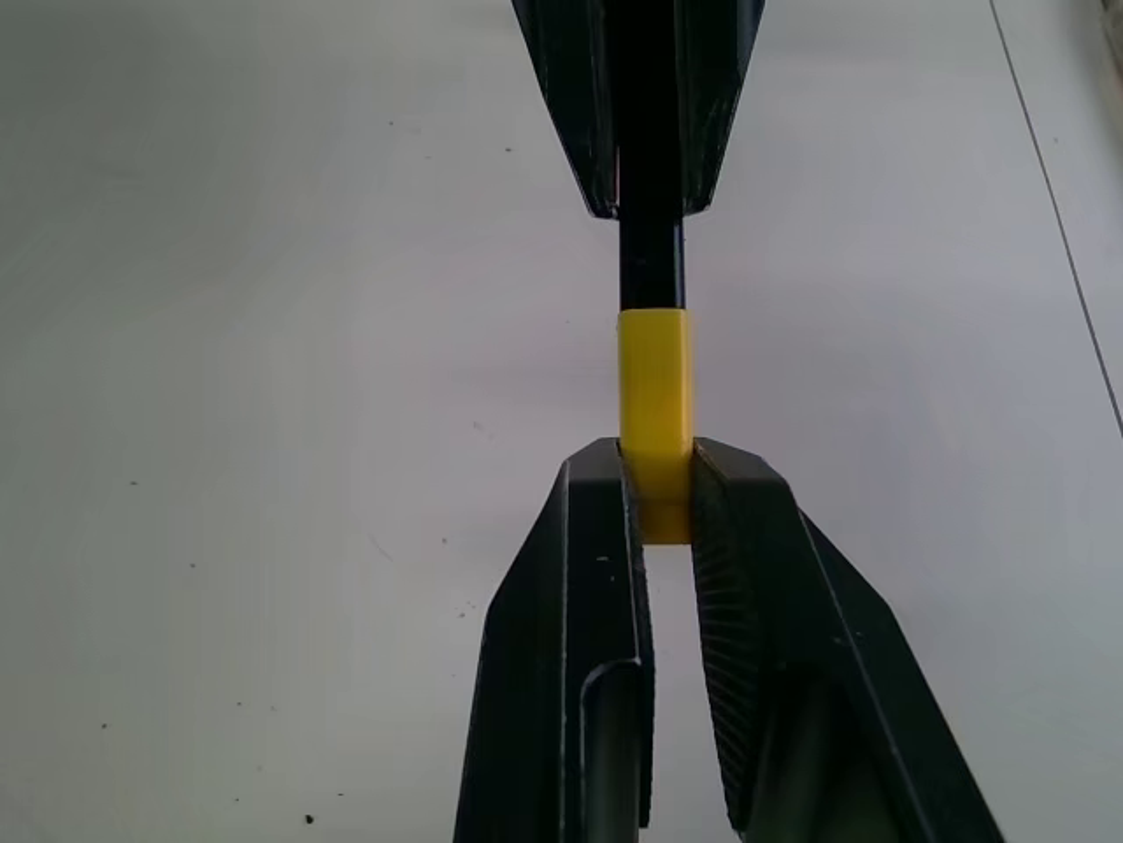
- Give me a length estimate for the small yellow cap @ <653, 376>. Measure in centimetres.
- 3.1 centimetres or so.
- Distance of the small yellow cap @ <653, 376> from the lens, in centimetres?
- Depth: 9.4 centimetres.
